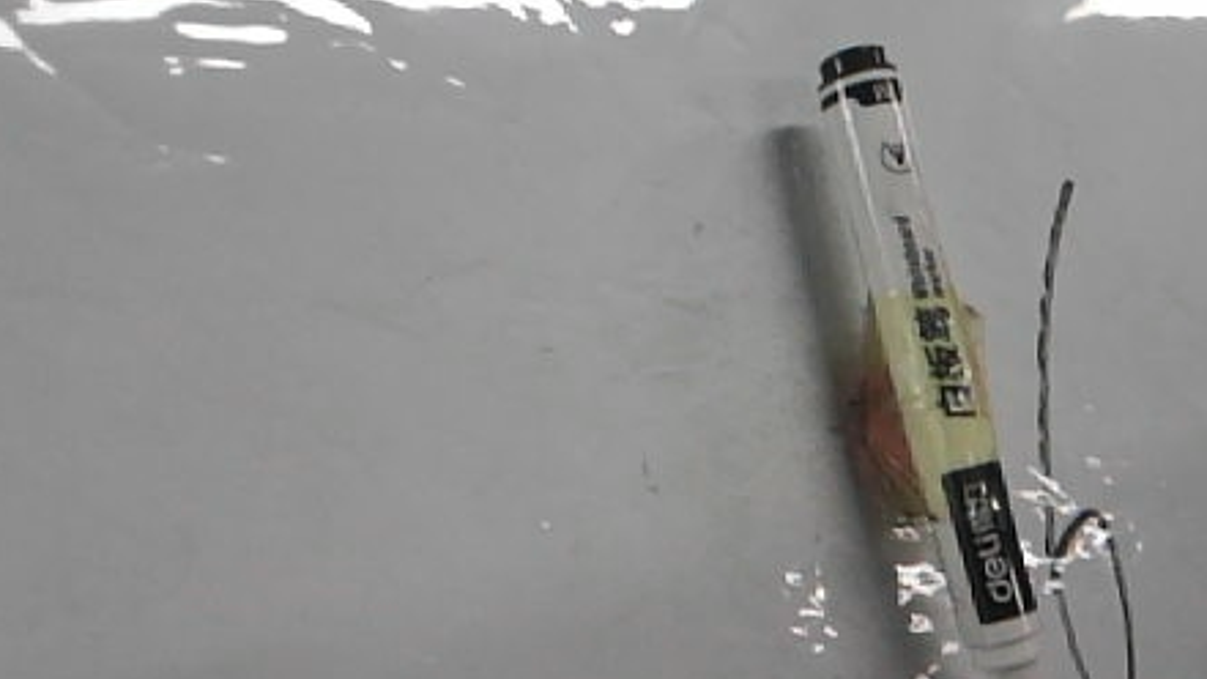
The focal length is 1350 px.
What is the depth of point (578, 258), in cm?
22.0
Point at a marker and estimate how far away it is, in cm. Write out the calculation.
Location: (923, 329)
Edge pixels: (901, 425), (989, 405)
Size in pixels = √((989 − 901)² + (425 − 405)²) = 90 px
Actual size ≈ 1.6 cm
Distance = focal length × actual size / size in pixels = 1350 × 1.6 / 90 = 24.0 cm
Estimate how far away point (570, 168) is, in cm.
22.1
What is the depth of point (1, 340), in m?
0.178
